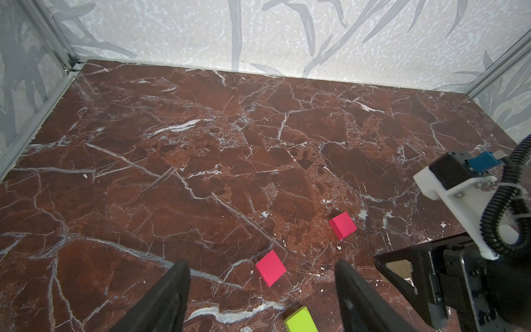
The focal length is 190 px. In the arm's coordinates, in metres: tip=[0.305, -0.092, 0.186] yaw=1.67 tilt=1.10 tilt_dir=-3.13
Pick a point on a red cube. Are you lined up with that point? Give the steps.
Red cube: pixel (343, 226)
Going straight down, the gripper lands at: (239, 295)
Error right in the picture ≈ 0.156 m
Error up in the picture ≈ 0.083 m
Picture right, in the arm's axes = (cos(yaw), sin(yaw)) = (cos(1.67), sin(1.67)) = (-0.099, 0.995)
Picture up, in the arm's axes = (-sin(yaw), cos(yaw)) = (-0.995, -0.099)
Move = error right * picture right + error up * picture up = 0.156 * (-0.099, 0.995) + 0.083 * (-0.995, -0.099) = (-0.098, 0.147) m
Target = tip + move = (0.305, -0.092) + (-0.098, 0.147) = (0.207, 0.055) m
Distance to move = sqrt((-0.098)^2 + 0.147^2) = 0.177 m
Lined up (within 0.02 m)? 0.177 >= 0.02, so no
